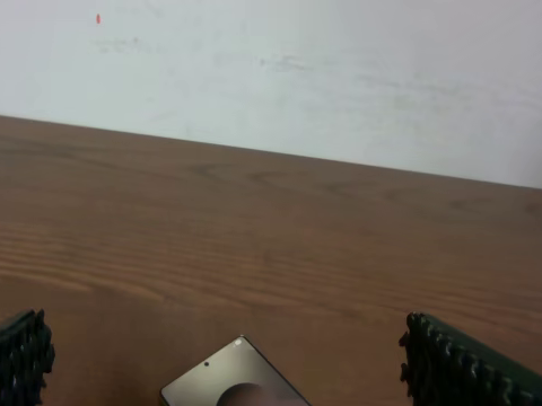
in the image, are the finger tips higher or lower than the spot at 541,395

higher

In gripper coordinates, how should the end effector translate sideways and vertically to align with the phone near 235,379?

0.001 meters to the right, 0.151 meters down

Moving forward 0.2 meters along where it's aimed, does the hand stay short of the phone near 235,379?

no

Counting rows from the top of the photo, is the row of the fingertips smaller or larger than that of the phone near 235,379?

smaller

